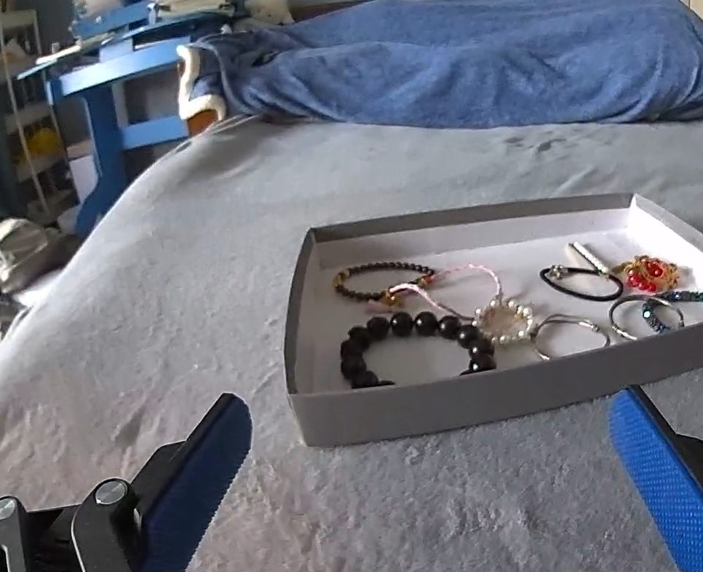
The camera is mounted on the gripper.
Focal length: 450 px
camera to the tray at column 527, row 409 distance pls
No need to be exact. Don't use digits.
eight inches
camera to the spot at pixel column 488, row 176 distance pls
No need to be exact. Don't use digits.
twenty-one inches
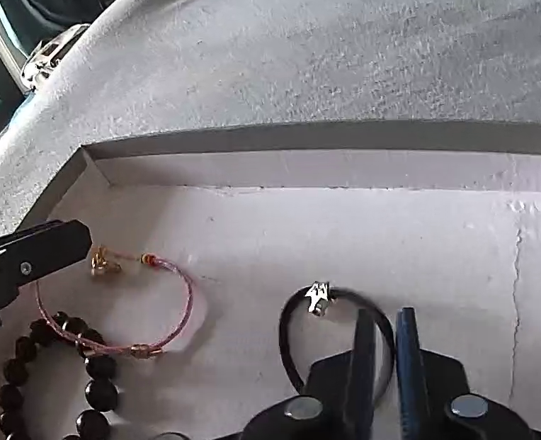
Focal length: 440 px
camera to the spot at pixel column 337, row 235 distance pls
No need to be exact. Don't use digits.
seven inches
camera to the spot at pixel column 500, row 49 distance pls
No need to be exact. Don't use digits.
nine inches
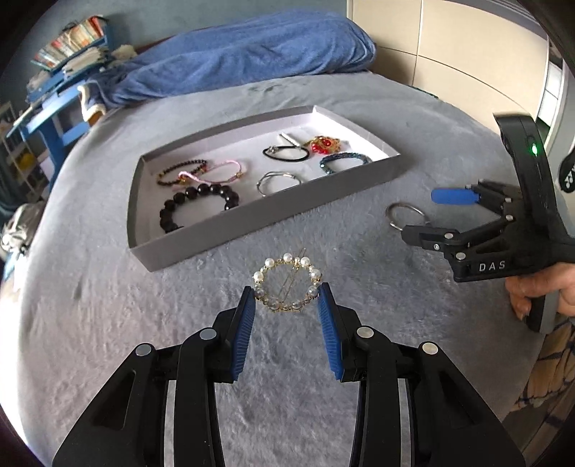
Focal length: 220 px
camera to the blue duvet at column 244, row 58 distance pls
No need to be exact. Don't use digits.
twenty-seven inches
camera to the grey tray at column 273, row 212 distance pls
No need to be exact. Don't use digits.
seven inches
